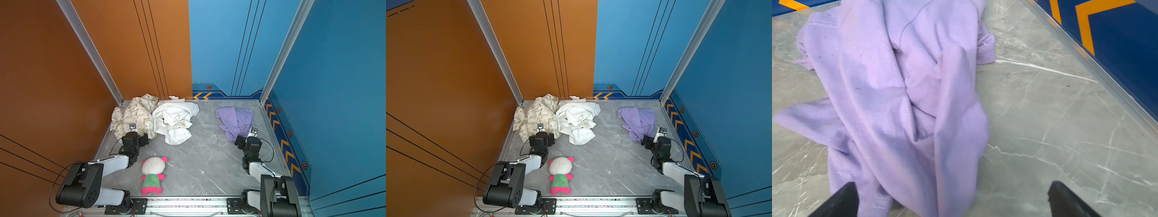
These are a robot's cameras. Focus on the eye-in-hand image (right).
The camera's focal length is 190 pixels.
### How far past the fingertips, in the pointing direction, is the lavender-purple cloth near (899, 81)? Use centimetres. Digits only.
11.6

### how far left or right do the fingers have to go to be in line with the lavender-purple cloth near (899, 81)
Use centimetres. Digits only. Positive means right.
-5.4

